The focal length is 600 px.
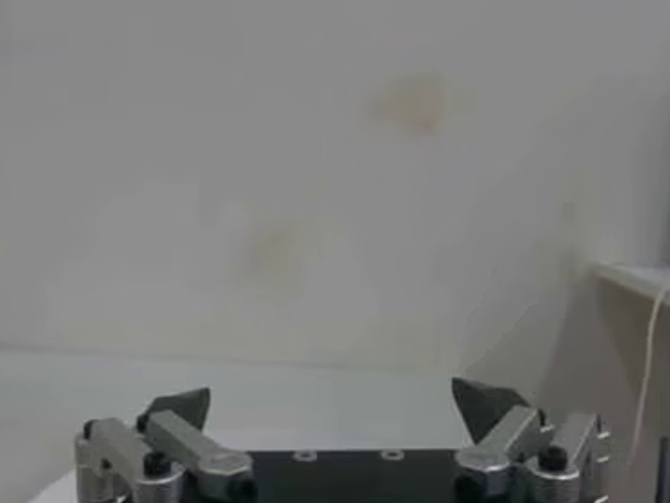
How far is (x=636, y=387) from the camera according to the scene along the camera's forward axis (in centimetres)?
78.2

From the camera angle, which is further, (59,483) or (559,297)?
(559,297)

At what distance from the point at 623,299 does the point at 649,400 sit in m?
0.13

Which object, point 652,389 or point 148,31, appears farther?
point 652,389

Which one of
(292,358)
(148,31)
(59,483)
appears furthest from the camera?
(292,358)

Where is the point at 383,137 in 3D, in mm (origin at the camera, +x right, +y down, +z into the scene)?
(54, -129, 689)

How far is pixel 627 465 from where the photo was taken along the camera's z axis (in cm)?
78.8

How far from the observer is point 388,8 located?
666 millimetres

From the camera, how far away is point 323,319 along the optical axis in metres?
0.72

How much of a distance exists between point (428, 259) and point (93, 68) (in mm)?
439

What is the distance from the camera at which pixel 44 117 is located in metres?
0.65

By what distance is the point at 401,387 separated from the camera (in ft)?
2.27

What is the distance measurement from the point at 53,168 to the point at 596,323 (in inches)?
26.66

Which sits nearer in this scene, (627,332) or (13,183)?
(13,183)

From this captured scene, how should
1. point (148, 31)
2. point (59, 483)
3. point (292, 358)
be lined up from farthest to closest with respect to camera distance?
point (292, 358) > point (148, 31) > point (59, 483)

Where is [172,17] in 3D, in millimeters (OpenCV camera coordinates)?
(-179, -256, 649)

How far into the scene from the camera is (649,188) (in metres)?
0.74

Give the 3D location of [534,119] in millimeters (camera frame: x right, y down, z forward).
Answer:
(231, -153, 709)

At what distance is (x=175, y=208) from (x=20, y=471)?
0.32m

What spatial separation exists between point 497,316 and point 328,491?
63.0 centimetres

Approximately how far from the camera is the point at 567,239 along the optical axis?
0.74 metres

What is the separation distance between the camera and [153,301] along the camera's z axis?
2.257 ft

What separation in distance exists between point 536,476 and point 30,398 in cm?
55.2
